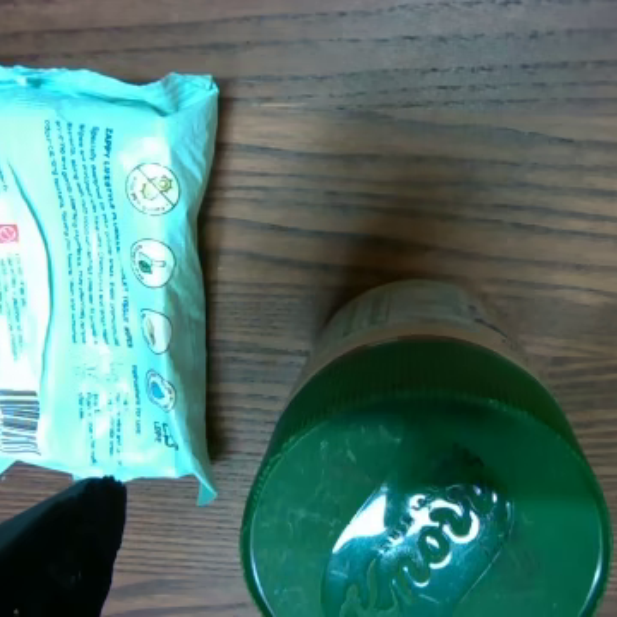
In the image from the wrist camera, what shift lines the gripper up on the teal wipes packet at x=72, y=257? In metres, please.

0.086 metres left, then 0.021 metres up.

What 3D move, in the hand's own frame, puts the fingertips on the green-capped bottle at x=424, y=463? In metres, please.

0.005 metres right, then 0.012 metres up, then 0.003 metres back.

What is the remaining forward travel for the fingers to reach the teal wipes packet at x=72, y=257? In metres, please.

0.068 metres.

